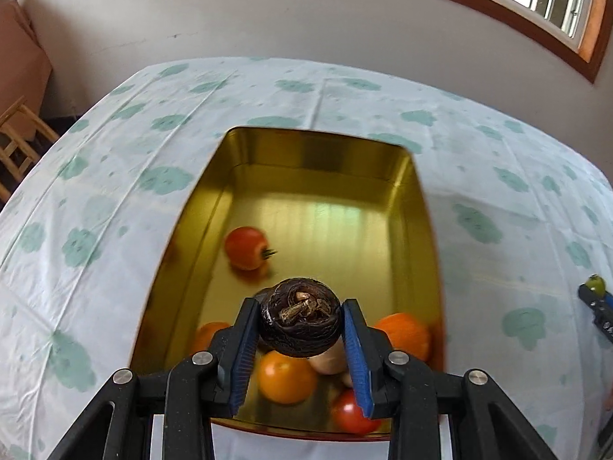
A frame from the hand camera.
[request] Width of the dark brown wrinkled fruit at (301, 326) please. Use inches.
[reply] Roughly 1.3 in.
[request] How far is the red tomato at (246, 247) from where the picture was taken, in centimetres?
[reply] Roughly 18.9 cm.
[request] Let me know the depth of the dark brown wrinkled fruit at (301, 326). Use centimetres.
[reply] Roughly 10.3 cm.
